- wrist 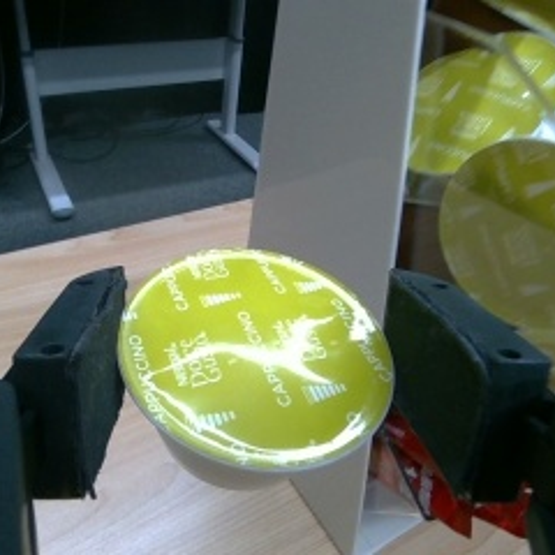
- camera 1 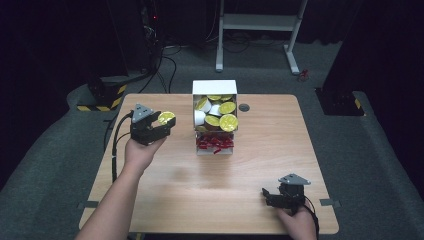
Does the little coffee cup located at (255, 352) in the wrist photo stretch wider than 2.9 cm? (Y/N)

Y

